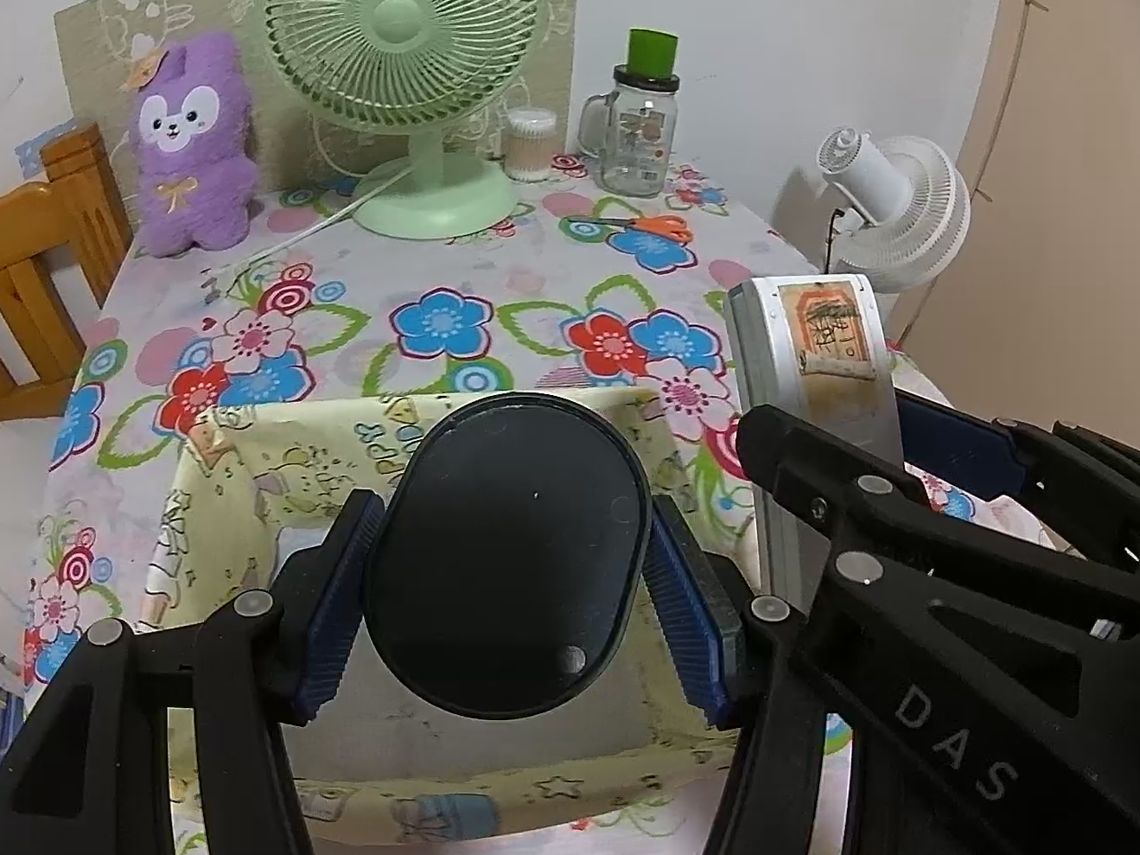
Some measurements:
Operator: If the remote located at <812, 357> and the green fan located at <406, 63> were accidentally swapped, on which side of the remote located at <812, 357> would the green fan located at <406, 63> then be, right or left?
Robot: right
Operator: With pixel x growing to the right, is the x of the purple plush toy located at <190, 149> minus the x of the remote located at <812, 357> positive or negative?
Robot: negative
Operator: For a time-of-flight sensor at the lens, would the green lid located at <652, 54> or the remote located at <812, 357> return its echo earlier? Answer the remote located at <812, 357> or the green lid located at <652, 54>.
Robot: the remote
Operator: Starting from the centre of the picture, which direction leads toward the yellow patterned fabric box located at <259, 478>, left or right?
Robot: left
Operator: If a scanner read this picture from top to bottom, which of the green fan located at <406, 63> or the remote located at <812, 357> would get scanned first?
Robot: the green fan
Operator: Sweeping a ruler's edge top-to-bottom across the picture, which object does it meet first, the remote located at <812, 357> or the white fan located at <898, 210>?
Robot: the white fan
